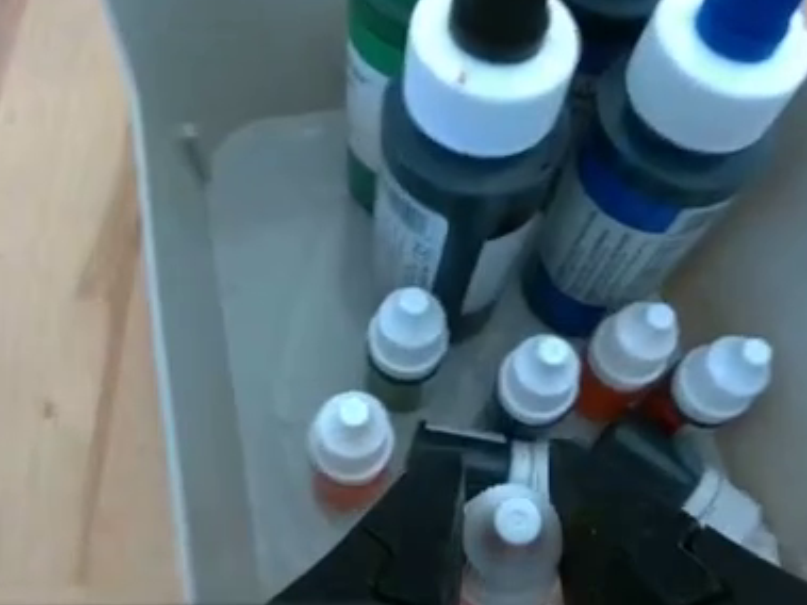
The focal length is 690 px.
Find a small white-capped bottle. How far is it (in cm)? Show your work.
Pixel: (541, 367)
Edge pixels: (499, 376), (576, 400)
Size in the image = sqrt((576 - 499)^2 + (400 - 376)^2) = 81 px
Actual size ≈ 1.7 cm
Depth = focal length * actual size / size in the image = 690 * 1.7 / 81 = 14.5 cm
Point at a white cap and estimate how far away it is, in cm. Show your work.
Pixel: (352, 439)
Edge pixels: (350, 393), (350, 484)
Size in the image = 484 - 393 = 91 px
Actual size ≈ 1.9 cm
Depth = focal length * actual size / size in the image = 690 * 1.9 / 91 = 14.4 cm
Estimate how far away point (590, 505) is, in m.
0.081
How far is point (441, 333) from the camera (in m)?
0.148
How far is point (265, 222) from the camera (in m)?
0.197
